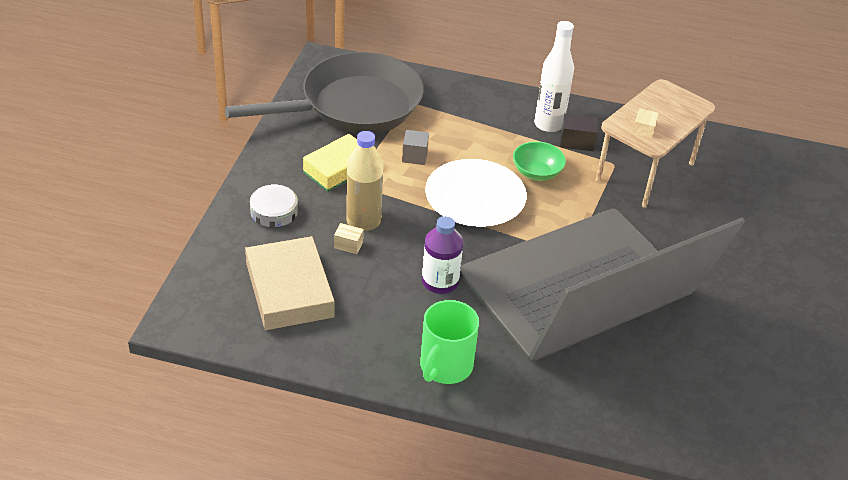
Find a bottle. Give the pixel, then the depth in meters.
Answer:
(442,257), 1.880 meters

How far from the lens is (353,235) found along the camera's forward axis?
1986 millimetres

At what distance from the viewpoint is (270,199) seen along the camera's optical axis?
2.036 metres

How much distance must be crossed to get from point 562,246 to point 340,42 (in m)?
1.733

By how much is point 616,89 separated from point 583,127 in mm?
1711

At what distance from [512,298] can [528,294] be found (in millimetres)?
30

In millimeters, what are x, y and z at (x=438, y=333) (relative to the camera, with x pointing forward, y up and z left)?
(1838, -151, -23)

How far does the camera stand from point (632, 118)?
2.100m

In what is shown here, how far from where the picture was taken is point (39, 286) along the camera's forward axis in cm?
307.1

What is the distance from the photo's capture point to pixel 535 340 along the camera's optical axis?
1.861 m

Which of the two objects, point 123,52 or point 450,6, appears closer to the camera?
point 123,52

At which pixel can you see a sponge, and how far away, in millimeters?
(330, 163), 2111 millimeters

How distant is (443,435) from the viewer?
2.793 metres

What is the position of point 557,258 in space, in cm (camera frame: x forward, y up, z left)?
(200.2, -3.2, -23.4)

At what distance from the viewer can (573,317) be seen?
176.5 cm

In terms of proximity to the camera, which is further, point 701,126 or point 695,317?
point 701,126

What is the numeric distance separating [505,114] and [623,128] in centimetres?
31.2

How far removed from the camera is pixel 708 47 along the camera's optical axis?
4085 mm

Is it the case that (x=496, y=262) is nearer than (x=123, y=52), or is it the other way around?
(x=496, y=262)
